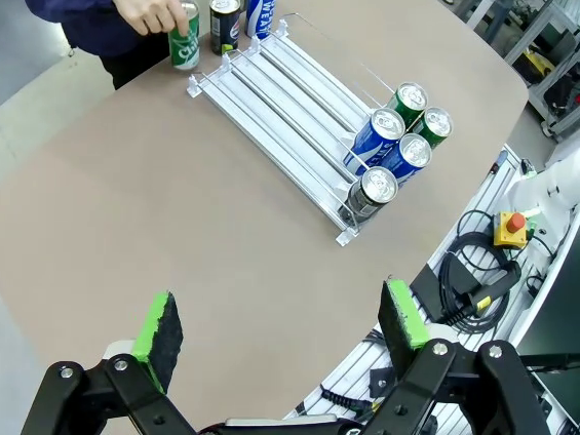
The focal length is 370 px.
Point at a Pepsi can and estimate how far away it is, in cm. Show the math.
Position in the image: (410, 155)
Edge pixels: (396, 144), (419, 170)
Apparent size = √((419 − 396)² + (170 − 144)²) = 35 px
True size ≈ 4.7 cm
Distance = focal length × true size / apparent size = 370 × 4.7 / 35 = 49.7 cm
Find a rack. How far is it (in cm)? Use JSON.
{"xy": [277, 93], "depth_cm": 65.5}
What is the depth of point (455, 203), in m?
0.622
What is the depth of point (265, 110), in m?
0.641
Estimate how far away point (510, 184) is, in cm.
81.6
